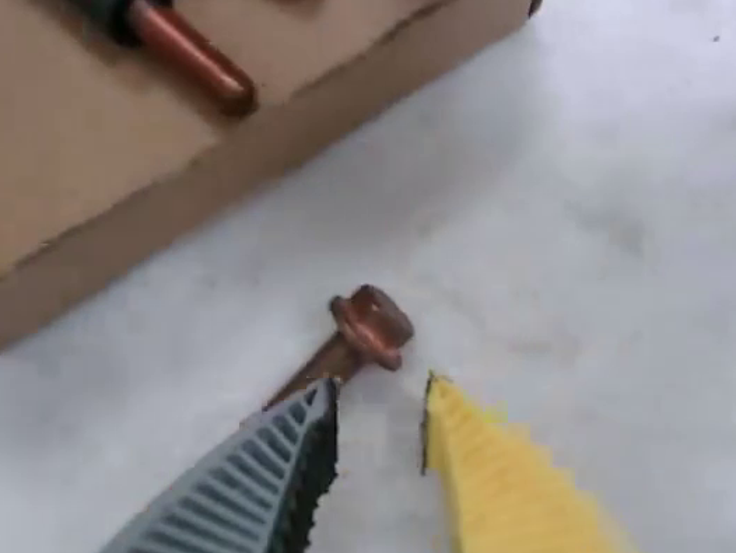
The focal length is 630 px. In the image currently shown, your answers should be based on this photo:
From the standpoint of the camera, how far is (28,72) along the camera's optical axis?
166mm

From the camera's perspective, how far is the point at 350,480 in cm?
15.0

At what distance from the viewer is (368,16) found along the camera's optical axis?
15.6 centimetres

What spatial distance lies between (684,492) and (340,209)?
0.334ft

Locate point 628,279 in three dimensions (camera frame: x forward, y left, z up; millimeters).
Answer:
(144, -59, -1)

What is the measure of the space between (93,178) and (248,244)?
44mm

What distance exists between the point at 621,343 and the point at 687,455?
28 mm

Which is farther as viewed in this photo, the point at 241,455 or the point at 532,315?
the point at 532,315

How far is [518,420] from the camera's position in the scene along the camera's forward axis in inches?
5.75

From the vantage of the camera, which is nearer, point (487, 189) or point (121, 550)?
point (121, 550)

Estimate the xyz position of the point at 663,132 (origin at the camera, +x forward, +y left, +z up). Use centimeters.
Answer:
(14.4, -6.7, 3.3)

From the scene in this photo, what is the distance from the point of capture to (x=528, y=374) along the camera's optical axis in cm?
14.6

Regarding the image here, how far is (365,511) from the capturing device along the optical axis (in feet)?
0.491

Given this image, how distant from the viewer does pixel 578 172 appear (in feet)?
0.481

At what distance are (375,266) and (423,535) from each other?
64 mm

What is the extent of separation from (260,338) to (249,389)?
0.043 ft

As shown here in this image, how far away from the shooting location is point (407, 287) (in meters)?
0.150

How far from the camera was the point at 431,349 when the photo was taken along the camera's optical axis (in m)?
0.149

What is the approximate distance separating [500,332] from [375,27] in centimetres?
8.0

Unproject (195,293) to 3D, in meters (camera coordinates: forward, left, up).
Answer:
(0.158, 0.043, -0.004)

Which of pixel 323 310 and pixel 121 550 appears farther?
pixel 323 310
